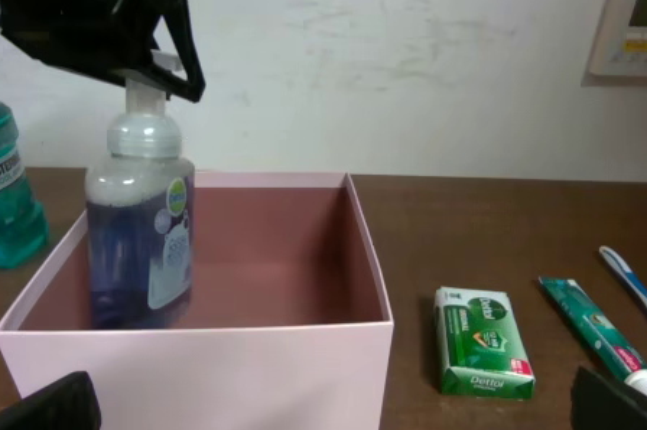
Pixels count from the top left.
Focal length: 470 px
- A vertical line sweeps across the photo from left to right. Which does it reach last, the green packet @ [485, 358] or the toothpaste tube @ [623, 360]?
- the toothpaste tube
- In a horizontally flipped copy of this photo, which side would the green packet @ [485, 358] be on compared with the toothpaste tube, right or left?
- right
